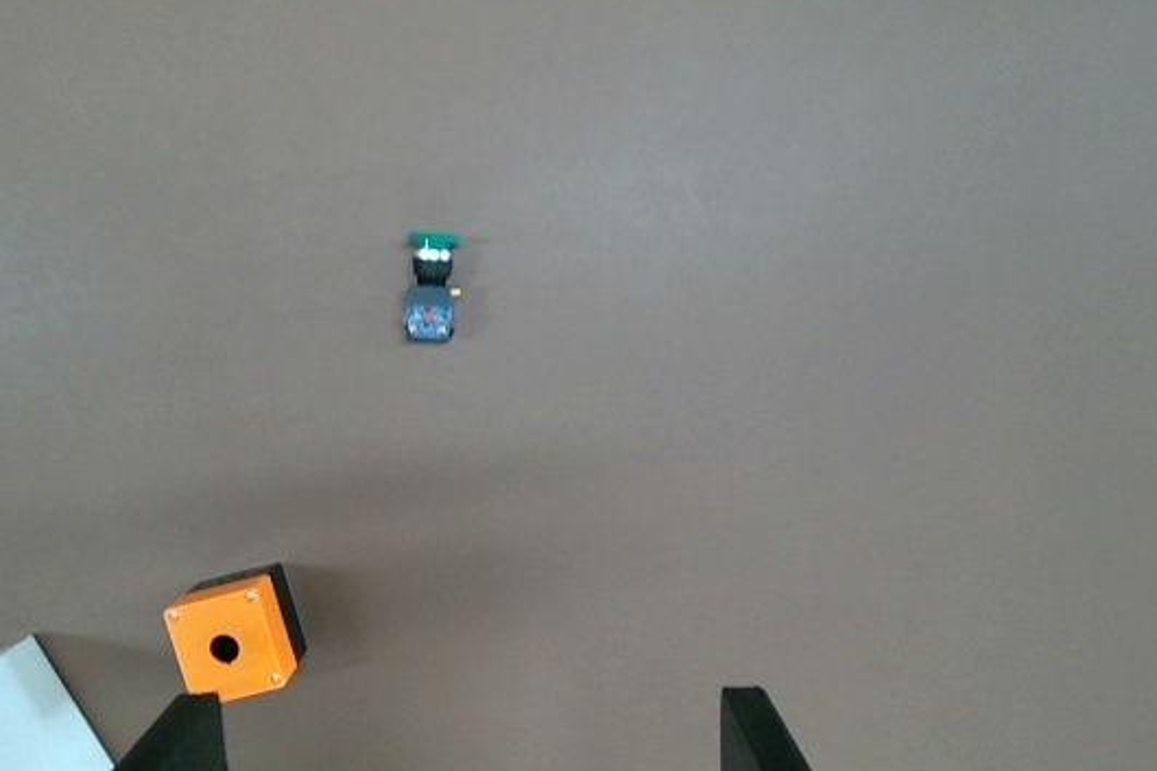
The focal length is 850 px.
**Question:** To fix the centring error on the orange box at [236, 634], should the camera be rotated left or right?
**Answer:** left

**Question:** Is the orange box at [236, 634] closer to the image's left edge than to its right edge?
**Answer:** yes

